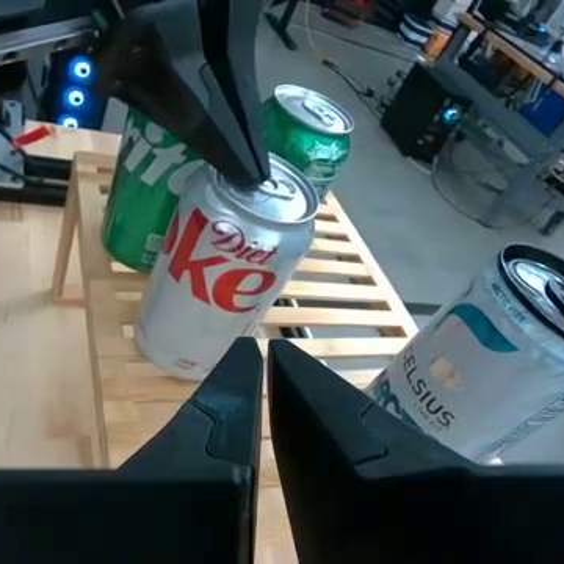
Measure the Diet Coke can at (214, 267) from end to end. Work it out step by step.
Real size: about 12.6 cm
Edges: (152, 363), (284, 160)
Size in the image = sqrt((284 - 152)^2 + (363 - 160)^2) = 242 px
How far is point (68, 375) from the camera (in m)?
0.457
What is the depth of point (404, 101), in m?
3.399
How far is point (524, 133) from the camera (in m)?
2.997
